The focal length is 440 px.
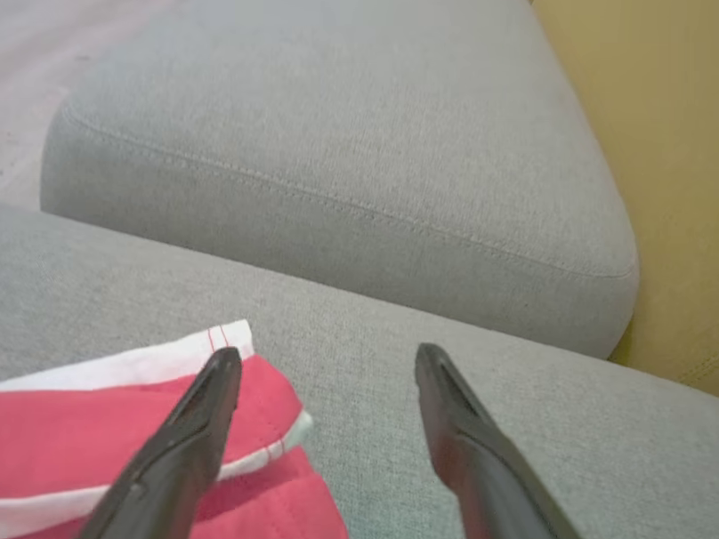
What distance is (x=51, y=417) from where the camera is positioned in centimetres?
11.0

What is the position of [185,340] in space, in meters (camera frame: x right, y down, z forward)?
(-0.071, 0.029, 0.172)

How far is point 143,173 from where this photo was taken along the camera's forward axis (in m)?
0.354

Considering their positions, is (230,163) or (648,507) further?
(230,163)

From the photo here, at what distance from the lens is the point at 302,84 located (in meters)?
0.413

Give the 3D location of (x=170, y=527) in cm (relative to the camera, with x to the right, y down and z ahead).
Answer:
(-2.9, 4.0, 6.1)

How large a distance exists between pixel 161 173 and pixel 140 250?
0.499ft

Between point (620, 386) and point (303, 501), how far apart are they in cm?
21.8

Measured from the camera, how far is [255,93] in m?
0.391

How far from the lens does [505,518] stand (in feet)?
0.201

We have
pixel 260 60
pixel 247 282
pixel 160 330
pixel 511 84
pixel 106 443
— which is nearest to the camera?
pixel 106 443

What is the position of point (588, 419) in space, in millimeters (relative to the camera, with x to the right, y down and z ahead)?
(114, 75, 220)

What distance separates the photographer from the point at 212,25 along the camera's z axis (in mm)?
466

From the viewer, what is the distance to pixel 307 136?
37.7 cm

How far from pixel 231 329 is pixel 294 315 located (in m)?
0.042

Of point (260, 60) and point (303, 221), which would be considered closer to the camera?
point (303, 221)

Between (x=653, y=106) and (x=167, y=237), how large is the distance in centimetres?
54.1

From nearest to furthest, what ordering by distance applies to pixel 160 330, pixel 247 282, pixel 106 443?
pixel 106 443 < pixel 160 330 < pixel 247 282

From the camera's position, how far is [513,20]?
0.804 metres

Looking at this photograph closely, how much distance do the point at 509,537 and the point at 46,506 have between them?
0.109 metres

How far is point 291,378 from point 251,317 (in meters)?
0.039

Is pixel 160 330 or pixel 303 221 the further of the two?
pixel 303 221

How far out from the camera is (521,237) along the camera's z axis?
0.383 metres
